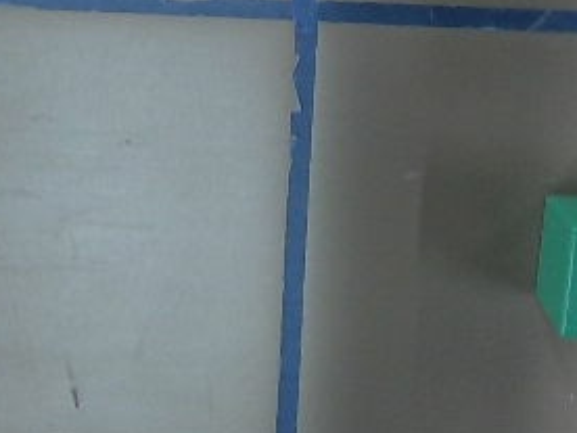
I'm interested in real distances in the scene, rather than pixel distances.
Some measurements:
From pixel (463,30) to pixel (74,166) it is 7 inches.
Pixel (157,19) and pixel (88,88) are 2 inches apart.
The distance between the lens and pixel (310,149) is 17 inches.
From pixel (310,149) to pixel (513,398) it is 6 inches.
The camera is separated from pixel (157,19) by 17 inches.
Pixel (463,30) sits 17 inches from the camera.
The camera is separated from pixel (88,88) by 17 inches.
